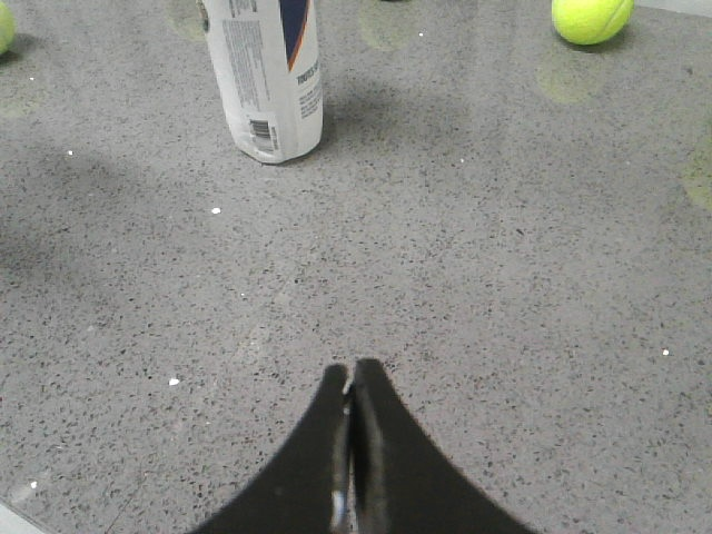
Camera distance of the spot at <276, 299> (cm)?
33.9 centimetres
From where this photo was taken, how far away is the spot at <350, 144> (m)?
0.436 metres
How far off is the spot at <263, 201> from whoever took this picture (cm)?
39.6 centimetres
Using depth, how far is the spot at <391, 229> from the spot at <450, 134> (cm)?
11.6 centimetres
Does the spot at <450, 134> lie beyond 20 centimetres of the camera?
yes
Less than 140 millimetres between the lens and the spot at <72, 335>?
no
